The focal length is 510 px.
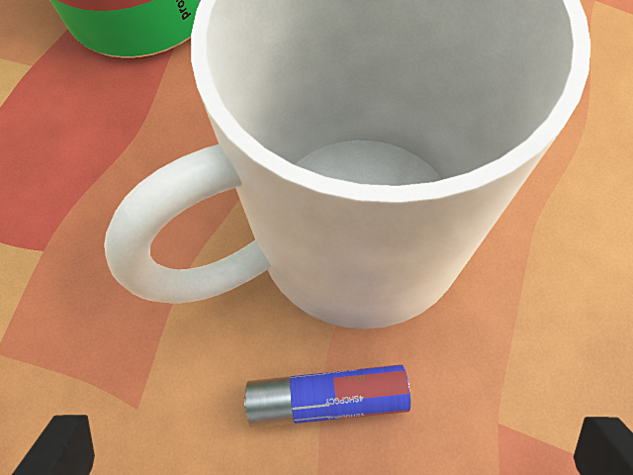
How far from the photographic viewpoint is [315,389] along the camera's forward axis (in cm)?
15.4

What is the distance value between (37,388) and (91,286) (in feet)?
0.126

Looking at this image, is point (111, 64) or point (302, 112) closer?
point (302, 112)

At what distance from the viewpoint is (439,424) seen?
6.40 inches

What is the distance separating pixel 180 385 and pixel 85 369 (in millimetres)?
34

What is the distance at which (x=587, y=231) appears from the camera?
0.186 metres

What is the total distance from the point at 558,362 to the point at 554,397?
1.1cm

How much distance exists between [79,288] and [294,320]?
0.080 m

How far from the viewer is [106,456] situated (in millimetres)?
162

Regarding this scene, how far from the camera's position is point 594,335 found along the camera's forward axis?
0.172 metres

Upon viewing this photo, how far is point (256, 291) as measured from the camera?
7.14 inches

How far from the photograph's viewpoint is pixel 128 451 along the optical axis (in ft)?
0.532

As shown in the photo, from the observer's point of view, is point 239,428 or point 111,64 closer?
point 239,428

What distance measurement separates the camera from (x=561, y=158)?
0.198m

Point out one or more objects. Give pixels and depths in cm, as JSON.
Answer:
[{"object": "mug", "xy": [359, 127], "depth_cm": 19.1}, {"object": "battery", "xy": [326, 396], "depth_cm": 15.3}]

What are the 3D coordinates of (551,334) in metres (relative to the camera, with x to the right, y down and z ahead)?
(0.079, 0.033, 0.172)

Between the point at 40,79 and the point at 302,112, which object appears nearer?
the point at 302,112

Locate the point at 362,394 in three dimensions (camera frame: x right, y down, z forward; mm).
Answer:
(14, 47, 153)
